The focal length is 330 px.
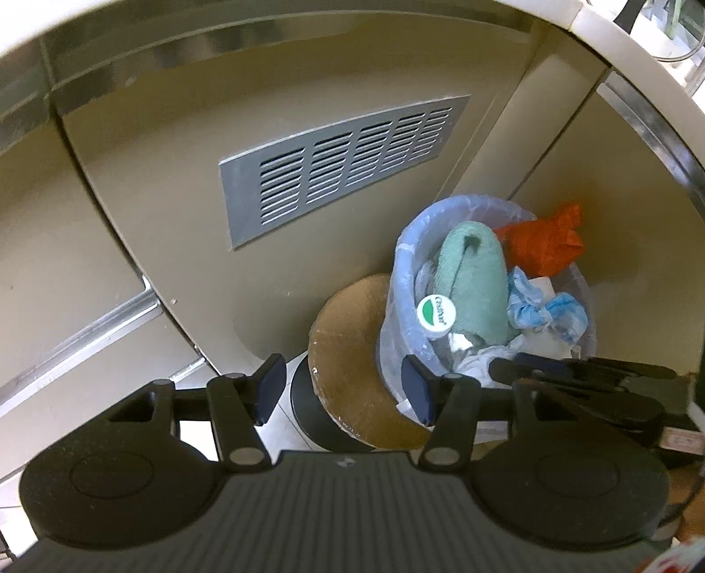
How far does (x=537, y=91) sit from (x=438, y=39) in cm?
19.5

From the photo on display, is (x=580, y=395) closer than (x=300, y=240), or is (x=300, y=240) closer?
(x=580, y=395)

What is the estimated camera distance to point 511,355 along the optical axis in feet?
0.835

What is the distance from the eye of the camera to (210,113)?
12.3cm

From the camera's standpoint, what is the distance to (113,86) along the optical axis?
7.9cm

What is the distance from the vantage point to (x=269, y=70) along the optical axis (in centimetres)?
12.2

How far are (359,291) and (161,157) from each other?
0.381m

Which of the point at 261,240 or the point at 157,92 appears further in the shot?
the point at 261,240

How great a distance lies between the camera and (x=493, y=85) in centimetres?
25.9

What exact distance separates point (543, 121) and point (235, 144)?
328mm

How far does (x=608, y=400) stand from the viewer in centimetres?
14.5

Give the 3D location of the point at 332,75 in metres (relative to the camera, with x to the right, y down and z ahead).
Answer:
(-0.010, -0.110, 0.148)

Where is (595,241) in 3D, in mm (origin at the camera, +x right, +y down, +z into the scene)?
(283, -50, 310)

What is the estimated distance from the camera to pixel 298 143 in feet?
0.588

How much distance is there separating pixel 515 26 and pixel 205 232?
293 millimetres

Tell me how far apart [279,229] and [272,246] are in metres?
0.020

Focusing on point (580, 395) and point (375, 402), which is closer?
point (580, 395)

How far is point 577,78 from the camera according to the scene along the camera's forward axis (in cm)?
23.2

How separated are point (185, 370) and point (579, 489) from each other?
0.385 meters

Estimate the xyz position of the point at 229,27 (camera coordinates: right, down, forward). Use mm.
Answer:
(-46, -97, 91)

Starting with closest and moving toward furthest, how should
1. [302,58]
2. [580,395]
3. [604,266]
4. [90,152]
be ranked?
[90,152] → [302,58] → [580,395] → [604,266]

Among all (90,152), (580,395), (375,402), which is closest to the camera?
(90,152)

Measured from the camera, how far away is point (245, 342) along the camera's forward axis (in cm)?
39.2
